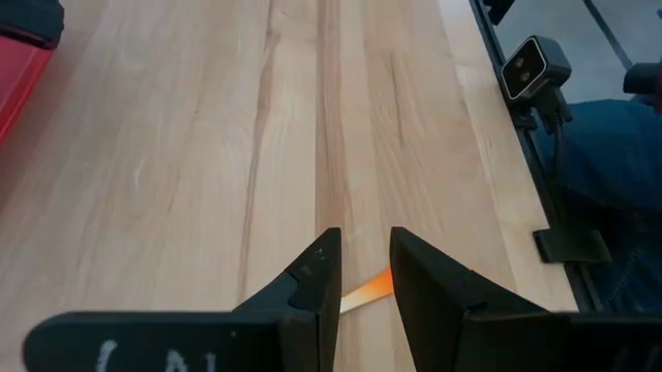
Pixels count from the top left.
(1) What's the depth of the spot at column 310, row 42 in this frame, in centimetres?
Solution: Approximately 33.7cm.
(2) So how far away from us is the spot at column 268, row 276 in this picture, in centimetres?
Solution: The spot at column 268, row 276 sits about 21.7cm away.
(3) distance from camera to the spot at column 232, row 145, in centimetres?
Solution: Depth: 26.0cm.
